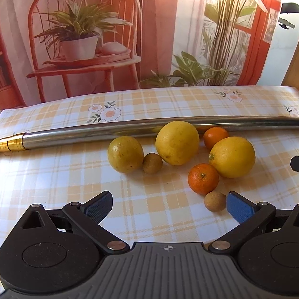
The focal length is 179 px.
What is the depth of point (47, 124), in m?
0.28
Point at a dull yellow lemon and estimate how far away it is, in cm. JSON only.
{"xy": [124, 154], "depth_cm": 20.3}
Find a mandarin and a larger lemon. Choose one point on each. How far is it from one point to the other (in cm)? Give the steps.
Mandarin: at (203, 179), depth ≈ 20.1 cm
Larger lemon: at (177, 142), depth ≈ 21.2 cm
Offset in the image plane ≈ 5.2 cm
Depth offset = 21.2 - 20.1 = 1.1 cm
Straight-line distance = √(offset in the image plane² + depth offset²) = √(5.2² + 1.1²) = 5.3 cm
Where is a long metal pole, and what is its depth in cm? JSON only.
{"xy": [148, 128], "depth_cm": 25.4}
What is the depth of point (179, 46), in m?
0.55
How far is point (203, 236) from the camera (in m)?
0.19
